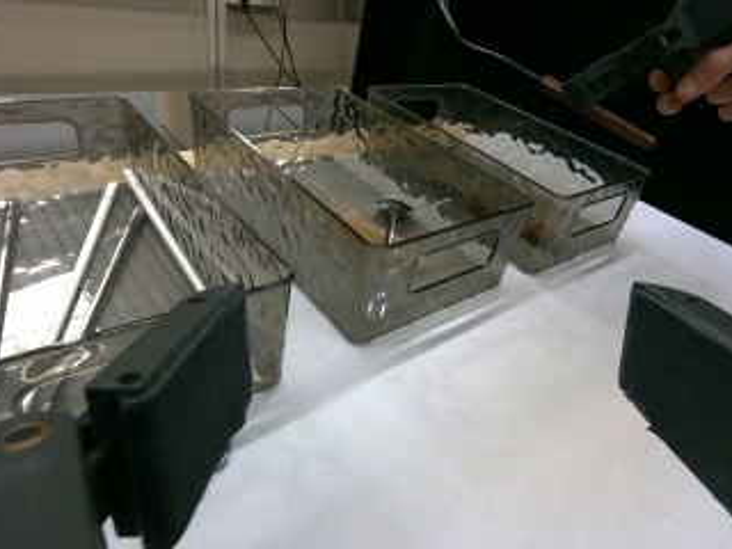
Which has the lower depth value, the spot at [92, 120] or the spot at [486, 367]? The spot at [486, 367].
which one closer to camera, the spot at [12, 42] or the spot at [403, 104]? The spot at [403, 104].
does the spot at [133, 129] sit further than 73 cm away from the lens No.
What depth does the camera see the spot at [67, 129] at in cm? 39.2 cm.
how far away is the spot at [268, 451] from the camera in this shot
(Unit: cm) 24.9 cm.
How far off is the spot at [133, 129] from the spot at [268, 451] in cm? 27.5 cm.
Judging from the image, how far is the spot at [12, 42] from the spot at [403, 104] in cm? 114.1 cm.
